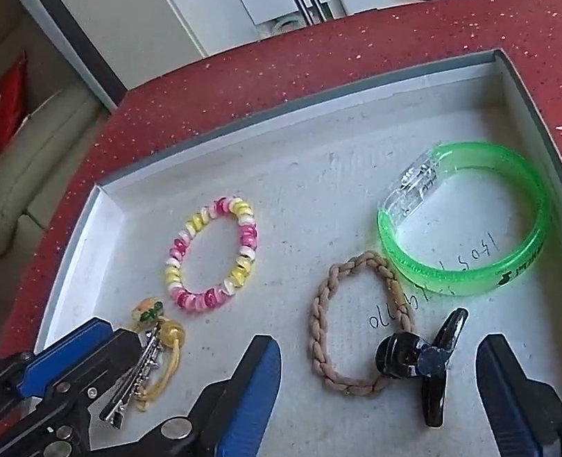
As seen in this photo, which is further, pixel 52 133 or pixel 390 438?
pixel 52 133

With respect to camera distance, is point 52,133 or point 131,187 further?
point 52,133

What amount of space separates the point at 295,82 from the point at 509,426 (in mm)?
294

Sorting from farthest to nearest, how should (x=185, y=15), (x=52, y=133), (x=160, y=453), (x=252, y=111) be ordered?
(x=52, y=133) → (x=185, y=15) → (x=252, y=111) → (x=160, y=453)

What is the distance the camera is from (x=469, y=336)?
0.145 m

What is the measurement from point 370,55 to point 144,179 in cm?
18.7

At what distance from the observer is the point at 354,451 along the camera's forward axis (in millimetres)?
143

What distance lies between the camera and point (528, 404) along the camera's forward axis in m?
0.073

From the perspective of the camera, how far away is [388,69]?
0.277 meters

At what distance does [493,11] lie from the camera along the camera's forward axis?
0.881 ft

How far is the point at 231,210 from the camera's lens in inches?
9.53

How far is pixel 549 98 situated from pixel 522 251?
11.7cm

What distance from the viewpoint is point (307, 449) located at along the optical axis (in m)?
0.152

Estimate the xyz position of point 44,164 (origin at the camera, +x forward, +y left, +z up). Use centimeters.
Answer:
(92.4, 59.0, 15.4)

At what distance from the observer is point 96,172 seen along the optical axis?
1.357ft

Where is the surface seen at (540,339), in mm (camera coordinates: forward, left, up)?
(130, -92, -41)

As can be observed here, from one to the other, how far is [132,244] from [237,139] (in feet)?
0.350

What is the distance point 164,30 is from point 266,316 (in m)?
0.868

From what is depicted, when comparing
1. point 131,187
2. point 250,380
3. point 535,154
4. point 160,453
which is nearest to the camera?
point 160,453

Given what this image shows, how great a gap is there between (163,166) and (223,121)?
3.02 inches

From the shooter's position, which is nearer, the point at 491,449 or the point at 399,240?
the point at 491,449

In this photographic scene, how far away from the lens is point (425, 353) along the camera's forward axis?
0.133 metres

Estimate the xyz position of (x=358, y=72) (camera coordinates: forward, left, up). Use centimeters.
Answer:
(29.1, -5.2, 11.3)
